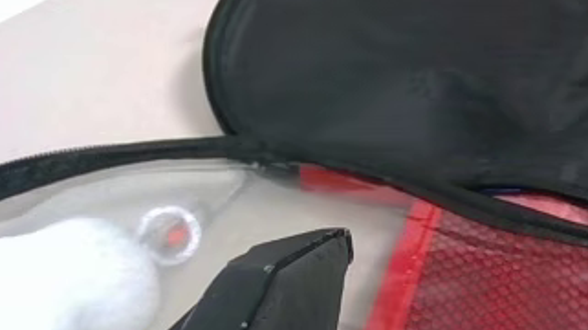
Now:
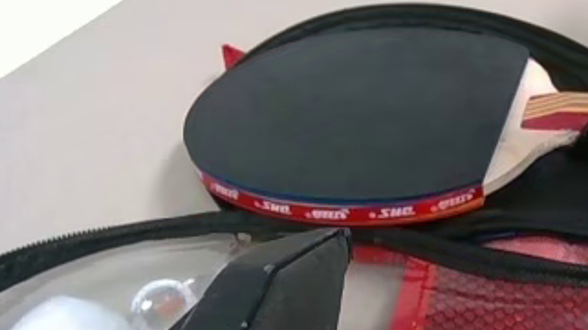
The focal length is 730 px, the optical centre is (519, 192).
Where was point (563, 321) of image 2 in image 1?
[559, 275]
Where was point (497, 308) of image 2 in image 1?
[496, 262]
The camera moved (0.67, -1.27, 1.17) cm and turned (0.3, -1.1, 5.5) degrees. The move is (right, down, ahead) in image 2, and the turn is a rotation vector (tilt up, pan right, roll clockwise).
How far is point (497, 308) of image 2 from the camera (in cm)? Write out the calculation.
Match in image 1: (496, 262)
Lens distortion: small
Corrected for the turn = (496, 262) rotated by (-0.3, 1.1, -5.5) degrees = (517, 267)
Disparity in y = 267 - 308 = -41 px
Pixels from centre = 267 - 192 = 75 px
Depth = (focal length * move down - pixels from centre * move ahead) / disparity = (730 * (-1.27) - 75 * 1.17) / (-41) = (-927.1 - 87.75) / (-41) = -1014.85 / (-41) = 24.8 cm
